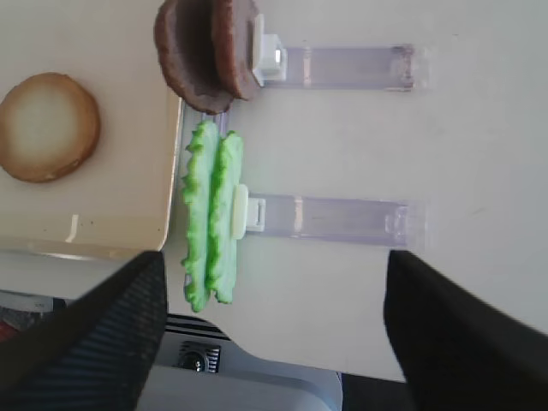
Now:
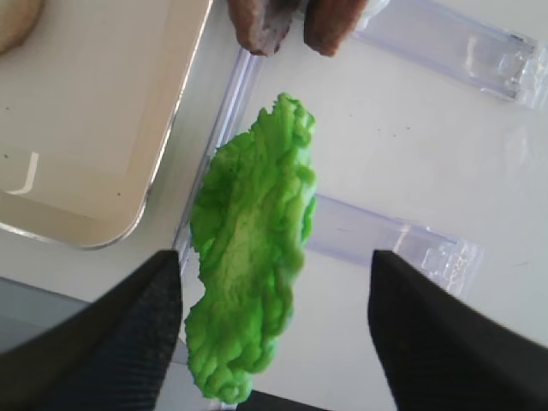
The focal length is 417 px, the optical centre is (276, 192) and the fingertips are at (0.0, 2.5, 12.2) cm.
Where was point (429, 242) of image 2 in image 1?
[386, 210]
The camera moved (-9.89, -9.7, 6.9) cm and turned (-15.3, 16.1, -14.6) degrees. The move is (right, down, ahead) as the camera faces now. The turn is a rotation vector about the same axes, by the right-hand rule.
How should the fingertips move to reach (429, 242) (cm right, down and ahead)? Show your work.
Same point in image 1: (386, 210)
Lens distortion: small
Without the rotation = (386, 210) rotated by (15.3, -16.1, 14.6) degrees = (274, 111)
Parallax in x = 274 - 429 = -155 px
Pixels from centre = 274 - 276 = -2 px
Depth = (focal length × move right - pixels from centre × move ahead) / parallax = (417 × (-9.89) - (-2) × 6.9) / (-155) = (-4124.13 - (-13.8)) / (-155) = -4110.33 / (-155) = 26.5 cm
Right of the camera = (x - centre x) × depth / focal length = (429 - 276) × 26.5 / 417 = 9.7 cm
Down from the camera = (y - centre y) × depth / focal length = (242 - 192) × 26.5 / 417 = 3.2 cm
Offset = (right, down, depth) - fingertips = (9.7, 3.2, 26.5) - (0.0, 2.5, 12.2) = (9.7, 0.7, 14.3) cm
Would closing now pinch that exact spot? no
